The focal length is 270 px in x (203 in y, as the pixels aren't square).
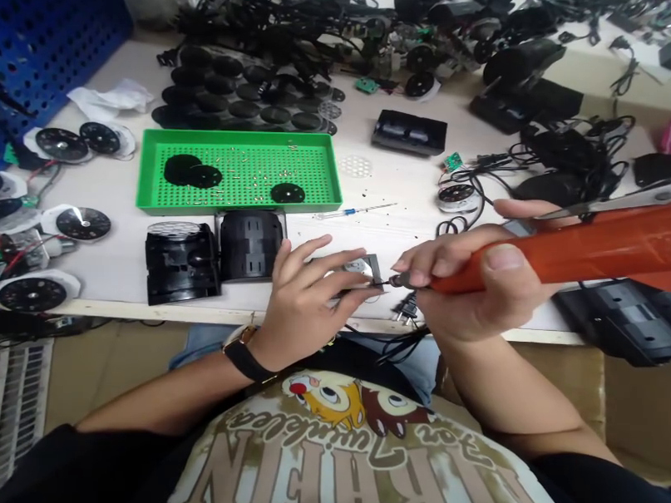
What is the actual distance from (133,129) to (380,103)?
393 mm

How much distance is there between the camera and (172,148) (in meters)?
0.35

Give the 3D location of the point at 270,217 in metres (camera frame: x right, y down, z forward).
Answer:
(-0.084, -0.058, 0.336)

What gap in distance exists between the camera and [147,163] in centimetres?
32.5

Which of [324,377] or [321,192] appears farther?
[321,192]

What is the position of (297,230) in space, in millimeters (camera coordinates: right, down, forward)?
(-52, -38, 356)

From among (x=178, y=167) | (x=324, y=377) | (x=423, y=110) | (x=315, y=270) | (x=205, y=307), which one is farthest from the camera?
(x=423, y=110)

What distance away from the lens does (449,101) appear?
49.8 cm

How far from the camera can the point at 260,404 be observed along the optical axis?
208 millimetres

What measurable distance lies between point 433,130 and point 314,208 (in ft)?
0.90

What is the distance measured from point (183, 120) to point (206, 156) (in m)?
0.09

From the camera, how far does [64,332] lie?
85.0 centimetres

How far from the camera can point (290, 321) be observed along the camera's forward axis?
8.53 inches

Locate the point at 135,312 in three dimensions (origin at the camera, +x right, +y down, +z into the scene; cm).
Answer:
(-22.2, 9.0, 28.5)

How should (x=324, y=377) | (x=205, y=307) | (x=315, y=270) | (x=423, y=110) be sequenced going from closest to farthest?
(x=315, y=270) → (x=324, y=377) → (x=205, y=307) → (x=423, y=110)

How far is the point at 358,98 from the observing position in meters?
0.46

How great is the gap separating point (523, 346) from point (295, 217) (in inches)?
20.66

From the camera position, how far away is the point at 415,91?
1.522 ft

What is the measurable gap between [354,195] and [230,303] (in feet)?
0.84

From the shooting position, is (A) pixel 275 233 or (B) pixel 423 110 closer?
(A) pixel 275 233

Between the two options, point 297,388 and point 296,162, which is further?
point 296,162

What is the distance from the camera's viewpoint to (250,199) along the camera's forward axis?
13.78 inches

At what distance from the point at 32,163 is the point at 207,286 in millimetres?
291
